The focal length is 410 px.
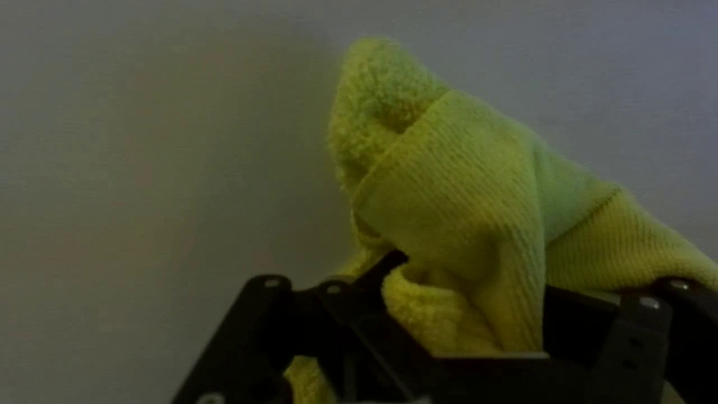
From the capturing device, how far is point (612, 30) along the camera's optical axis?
14.6cm

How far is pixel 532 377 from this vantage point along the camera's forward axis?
3.50 inches

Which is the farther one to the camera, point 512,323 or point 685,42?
point 685,42

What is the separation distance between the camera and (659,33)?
14.7 cm

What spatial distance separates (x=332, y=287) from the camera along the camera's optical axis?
0.403ft

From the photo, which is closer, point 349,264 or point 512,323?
point 512,323

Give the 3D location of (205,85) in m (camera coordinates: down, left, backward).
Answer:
(-0.041, 0.054, -0.143)

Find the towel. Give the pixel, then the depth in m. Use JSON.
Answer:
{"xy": [465, 186], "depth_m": 0.115}

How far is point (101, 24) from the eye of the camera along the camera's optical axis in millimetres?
135

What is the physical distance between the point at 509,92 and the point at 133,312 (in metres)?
0.169

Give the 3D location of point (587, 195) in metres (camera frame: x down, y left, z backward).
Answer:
(-0.003, -0.074, -0.134)

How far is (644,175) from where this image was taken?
0.163 m

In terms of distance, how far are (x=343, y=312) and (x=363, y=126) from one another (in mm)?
56

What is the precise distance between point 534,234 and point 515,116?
5.8 cm

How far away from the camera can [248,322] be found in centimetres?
10.4

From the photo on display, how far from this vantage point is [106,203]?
152mm

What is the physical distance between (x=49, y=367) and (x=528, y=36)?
0.228 metres

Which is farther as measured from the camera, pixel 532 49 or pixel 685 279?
pixel 532 49
